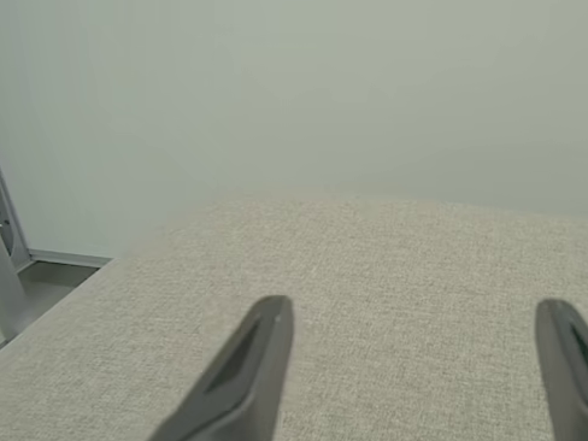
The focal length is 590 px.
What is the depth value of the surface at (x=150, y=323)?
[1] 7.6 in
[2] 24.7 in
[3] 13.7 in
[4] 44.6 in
[3]
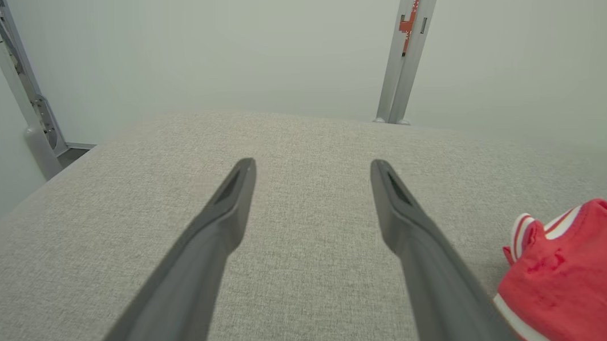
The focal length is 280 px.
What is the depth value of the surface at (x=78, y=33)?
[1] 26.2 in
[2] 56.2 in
[1]
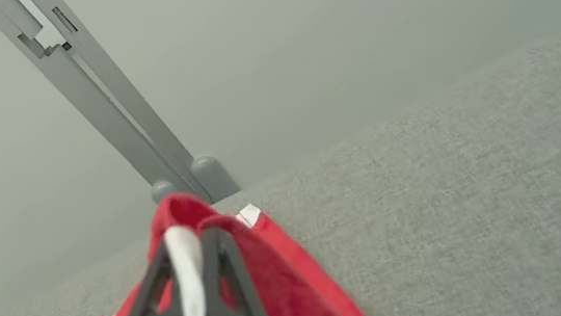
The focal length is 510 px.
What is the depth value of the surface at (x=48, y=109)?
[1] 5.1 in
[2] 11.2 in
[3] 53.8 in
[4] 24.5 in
[4]
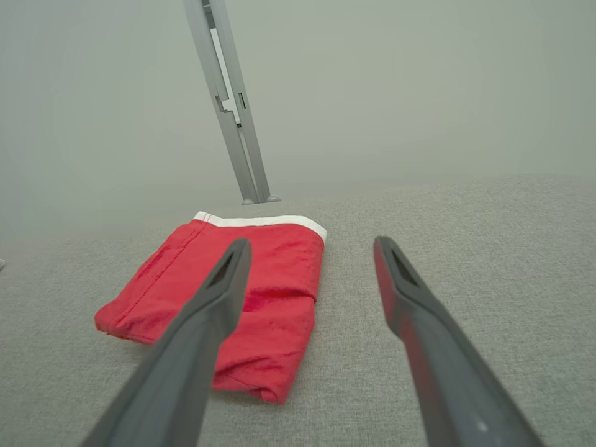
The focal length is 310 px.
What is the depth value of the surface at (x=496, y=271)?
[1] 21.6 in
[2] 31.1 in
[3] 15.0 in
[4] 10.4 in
[4]
